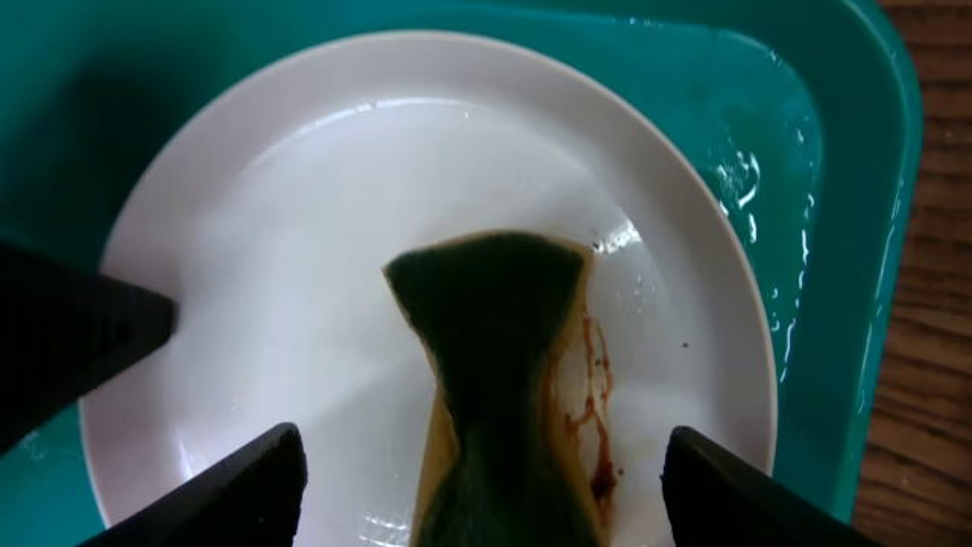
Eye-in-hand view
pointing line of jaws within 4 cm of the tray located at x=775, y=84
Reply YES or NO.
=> NO
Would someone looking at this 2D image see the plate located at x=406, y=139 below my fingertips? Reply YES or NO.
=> NO
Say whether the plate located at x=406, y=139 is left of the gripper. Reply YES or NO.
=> YES
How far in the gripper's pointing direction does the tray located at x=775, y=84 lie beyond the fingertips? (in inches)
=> Around 2.8 in
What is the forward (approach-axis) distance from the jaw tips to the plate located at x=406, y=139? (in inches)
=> Around 3.1 in
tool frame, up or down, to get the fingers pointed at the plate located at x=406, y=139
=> Up
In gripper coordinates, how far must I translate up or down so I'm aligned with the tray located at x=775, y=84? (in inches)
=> Up by 2.4 in
